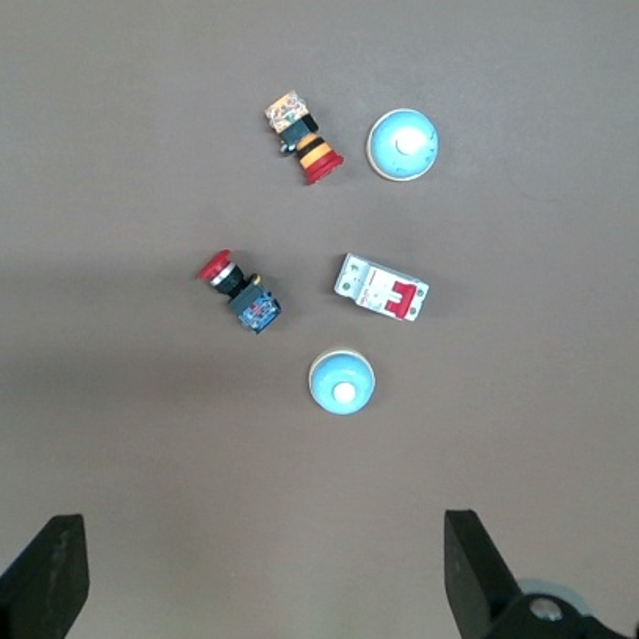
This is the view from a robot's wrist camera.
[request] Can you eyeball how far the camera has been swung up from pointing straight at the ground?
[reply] 13 deg.
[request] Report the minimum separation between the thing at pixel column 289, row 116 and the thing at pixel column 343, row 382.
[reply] 16.2 cm.
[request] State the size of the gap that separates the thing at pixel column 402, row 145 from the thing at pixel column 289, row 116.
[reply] 2.6 cm.
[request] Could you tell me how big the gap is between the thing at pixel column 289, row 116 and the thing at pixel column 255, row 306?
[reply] 9.6 cm.
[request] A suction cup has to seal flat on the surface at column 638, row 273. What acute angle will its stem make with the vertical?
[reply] 0 deg.
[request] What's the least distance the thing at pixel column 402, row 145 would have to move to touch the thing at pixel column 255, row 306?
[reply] 14.2 cm.
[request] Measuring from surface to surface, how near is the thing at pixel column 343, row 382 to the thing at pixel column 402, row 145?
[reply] 16.5 cm.
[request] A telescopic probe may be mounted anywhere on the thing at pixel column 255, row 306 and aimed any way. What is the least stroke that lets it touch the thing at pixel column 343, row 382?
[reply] 6.1 cm.
